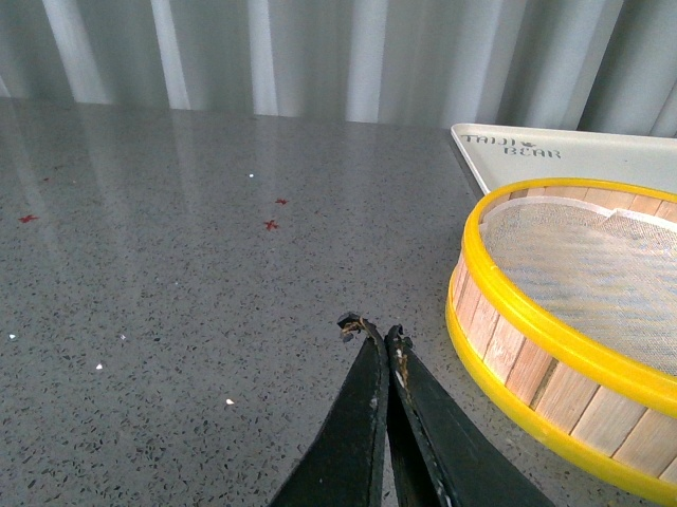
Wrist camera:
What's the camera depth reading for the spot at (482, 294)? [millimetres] 231
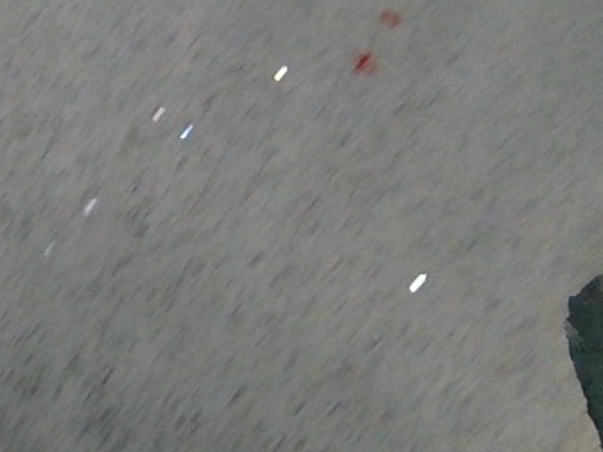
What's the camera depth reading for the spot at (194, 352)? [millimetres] 232
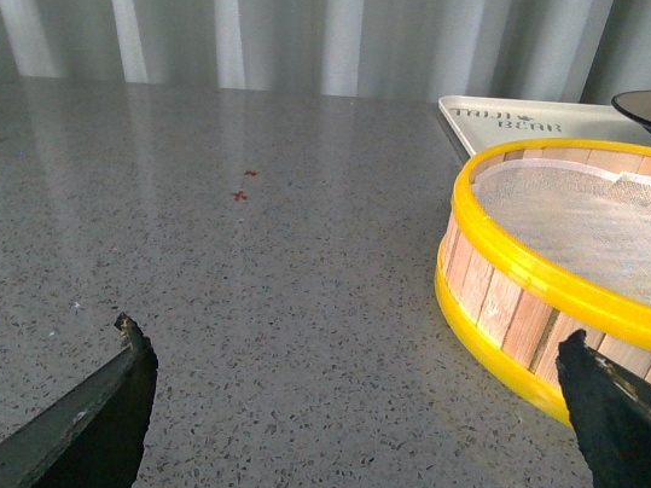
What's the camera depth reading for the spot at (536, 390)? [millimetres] 223
